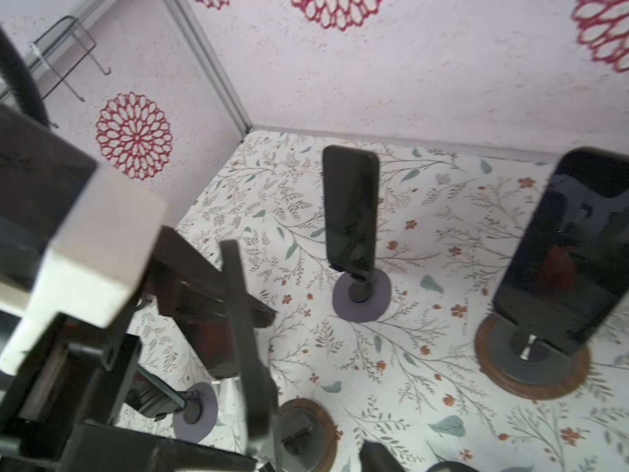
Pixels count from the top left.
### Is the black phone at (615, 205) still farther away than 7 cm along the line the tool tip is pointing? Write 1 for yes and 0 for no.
1

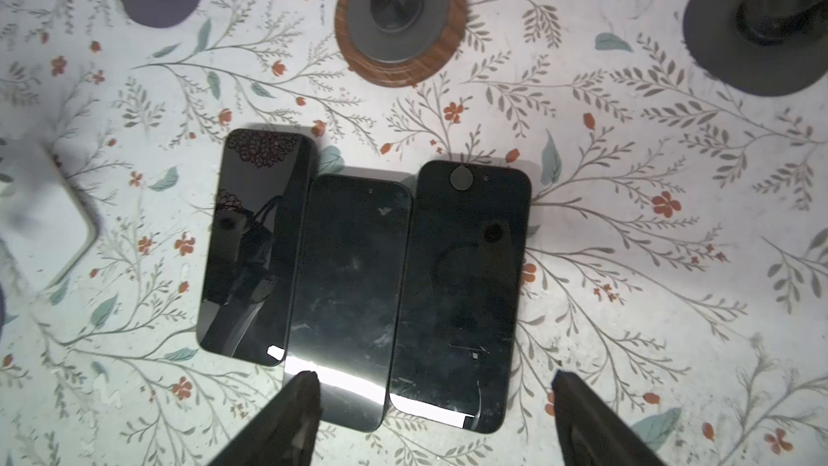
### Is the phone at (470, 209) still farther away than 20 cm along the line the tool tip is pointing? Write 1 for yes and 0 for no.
0

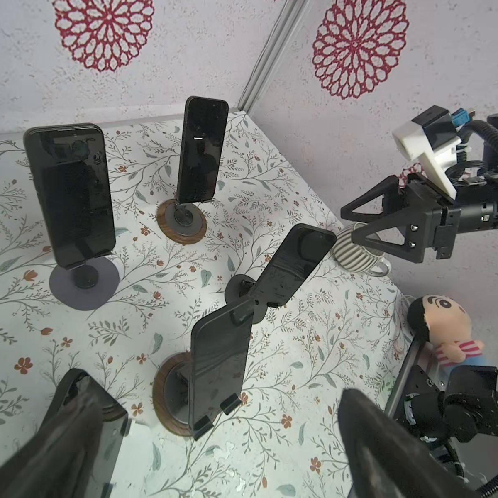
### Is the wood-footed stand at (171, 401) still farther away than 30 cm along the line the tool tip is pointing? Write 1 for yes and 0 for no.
0

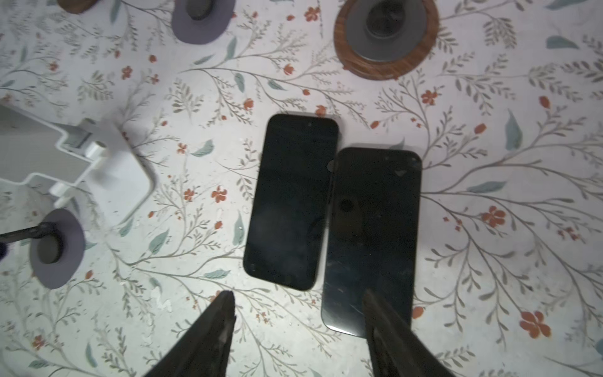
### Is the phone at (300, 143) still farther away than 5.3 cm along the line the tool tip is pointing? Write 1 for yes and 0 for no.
1

